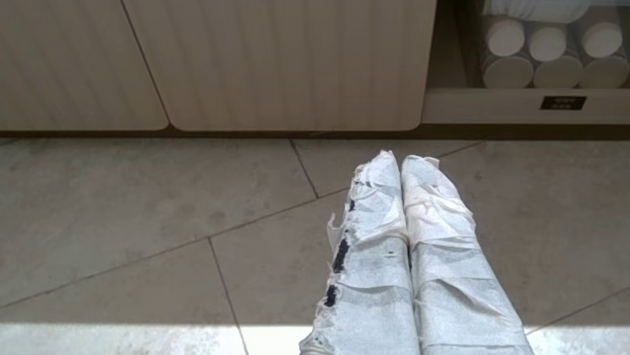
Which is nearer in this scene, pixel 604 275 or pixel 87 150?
pixel 604 275

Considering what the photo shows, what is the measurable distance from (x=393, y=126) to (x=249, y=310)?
1.270 feet

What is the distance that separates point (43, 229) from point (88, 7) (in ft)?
1.222

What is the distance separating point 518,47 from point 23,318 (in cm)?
86.2

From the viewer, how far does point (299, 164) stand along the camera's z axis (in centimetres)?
97.9

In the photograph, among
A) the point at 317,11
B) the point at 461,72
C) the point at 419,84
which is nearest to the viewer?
the point at 317,11

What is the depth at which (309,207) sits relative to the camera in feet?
3.021

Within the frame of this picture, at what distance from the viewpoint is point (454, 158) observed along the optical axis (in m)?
0.966

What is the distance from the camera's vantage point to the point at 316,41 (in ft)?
2.648

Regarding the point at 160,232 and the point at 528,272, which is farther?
the point at 160,232

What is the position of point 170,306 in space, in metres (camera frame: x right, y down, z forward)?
(-0.214, 0.194, 0.827)

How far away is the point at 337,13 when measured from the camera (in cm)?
76.8

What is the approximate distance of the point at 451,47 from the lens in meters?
1.005

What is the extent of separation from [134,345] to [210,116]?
0.382 meters

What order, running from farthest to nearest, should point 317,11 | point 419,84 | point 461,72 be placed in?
point 461,72 → point 419,84 → point 317,11

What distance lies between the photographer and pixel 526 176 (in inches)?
36.69

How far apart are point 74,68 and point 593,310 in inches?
33.83

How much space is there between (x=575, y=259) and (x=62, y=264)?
0.805m

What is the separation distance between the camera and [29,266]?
884 millimetres

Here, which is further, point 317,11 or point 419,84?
point 419,84

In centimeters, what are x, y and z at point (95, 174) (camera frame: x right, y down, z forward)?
(-38.1, -0.4, 98.9)

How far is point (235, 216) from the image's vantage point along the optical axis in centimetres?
92.0

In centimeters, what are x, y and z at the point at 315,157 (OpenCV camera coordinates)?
(0.4, -3.4, 98.7)
